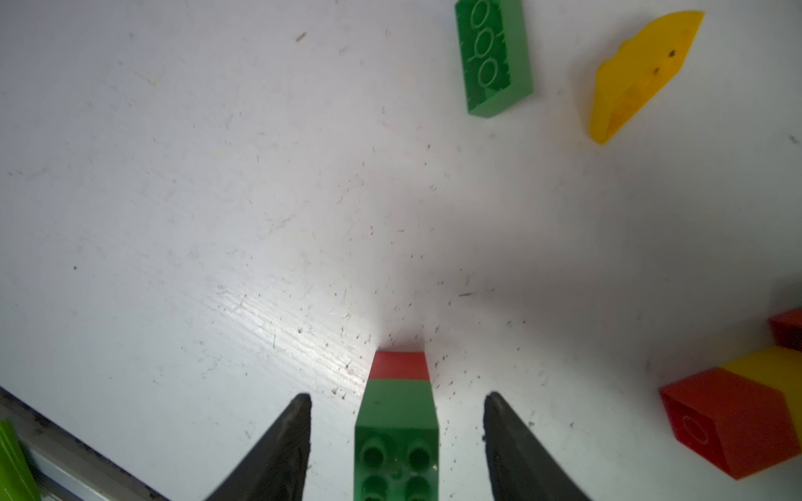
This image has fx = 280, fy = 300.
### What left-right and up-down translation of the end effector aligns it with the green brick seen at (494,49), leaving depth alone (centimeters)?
right 5.1, up 11.0

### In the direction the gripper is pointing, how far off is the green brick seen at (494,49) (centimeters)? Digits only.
12.2

